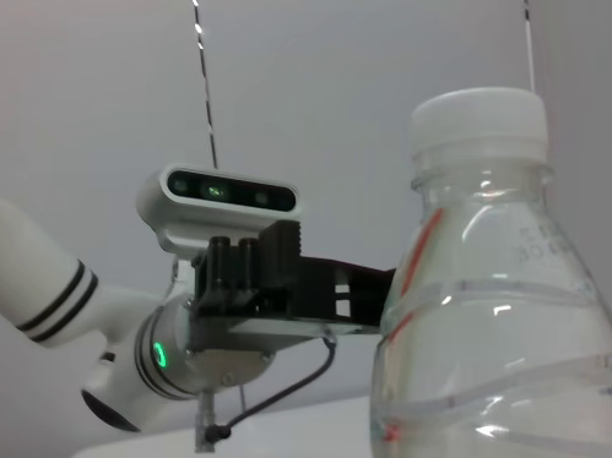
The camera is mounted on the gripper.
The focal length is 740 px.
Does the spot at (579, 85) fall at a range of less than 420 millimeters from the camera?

No.

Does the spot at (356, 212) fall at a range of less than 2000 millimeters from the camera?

Yes.

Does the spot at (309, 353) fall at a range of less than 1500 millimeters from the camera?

Yes.

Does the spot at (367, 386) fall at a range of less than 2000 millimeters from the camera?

Yes.

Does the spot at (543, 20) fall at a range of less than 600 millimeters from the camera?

No.

